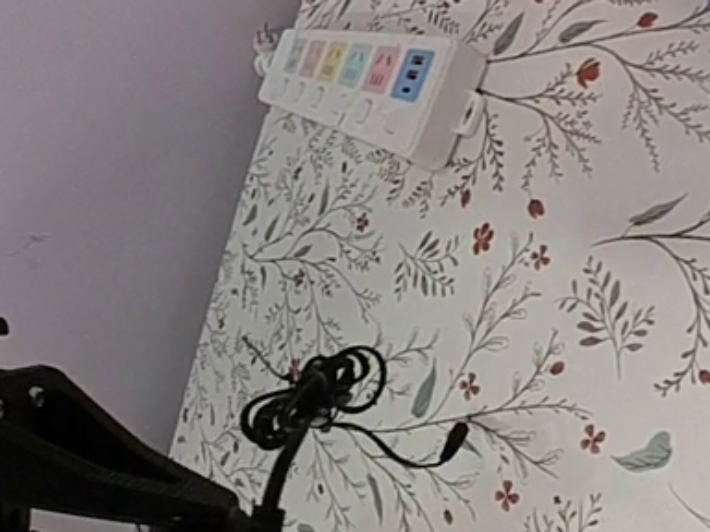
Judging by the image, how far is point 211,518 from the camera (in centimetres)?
13.3

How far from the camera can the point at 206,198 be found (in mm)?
714

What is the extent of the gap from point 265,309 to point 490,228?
0.904 ft

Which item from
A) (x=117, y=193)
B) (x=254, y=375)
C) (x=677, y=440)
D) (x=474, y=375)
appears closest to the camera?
(x=677, y=440)

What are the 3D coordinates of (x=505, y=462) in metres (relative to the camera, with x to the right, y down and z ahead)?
(0.073, 0.093, 0.286)

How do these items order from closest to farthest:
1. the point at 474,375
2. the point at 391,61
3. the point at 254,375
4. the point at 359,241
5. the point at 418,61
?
1. the point at 474,375
2. the point at 418,61
3. the point at 391,61
4. the point at 359,241
5. the point at 254,375

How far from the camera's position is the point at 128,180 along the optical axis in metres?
0.666

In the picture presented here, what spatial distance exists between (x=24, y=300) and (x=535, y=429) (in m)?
0.577

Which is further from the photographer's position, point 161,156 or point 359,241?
point 161,156

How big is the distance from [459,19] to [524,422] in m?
0.265

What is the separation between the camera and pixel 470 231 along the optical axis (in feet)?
1.143

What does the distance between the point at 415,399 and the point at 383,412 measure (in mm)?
30

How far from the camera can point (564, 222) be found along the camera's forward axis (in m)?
0.290

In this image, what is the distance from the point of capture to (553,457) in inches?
10.36

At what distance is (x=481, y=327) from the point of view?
32.3 centimetres

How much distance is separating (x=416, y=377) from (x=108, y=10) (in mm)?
527

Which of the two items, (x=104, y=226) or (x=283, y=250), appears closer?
(x=283, y=250)

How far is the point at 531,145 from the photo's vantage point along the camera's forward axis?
12.64 inches

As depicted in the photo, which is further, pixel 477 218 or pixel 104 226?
pixel 104 226

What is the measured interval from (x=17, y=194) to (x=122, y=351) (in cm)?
22.1

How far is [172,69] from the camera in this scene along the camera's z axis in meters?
0.664

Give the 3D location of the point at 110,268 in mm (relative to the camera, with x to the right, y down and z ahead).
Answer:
(-276, 3, 676)

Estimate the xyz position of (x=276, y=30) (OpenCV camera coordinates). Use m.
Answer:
(-0.090, -0.280, 0.710)
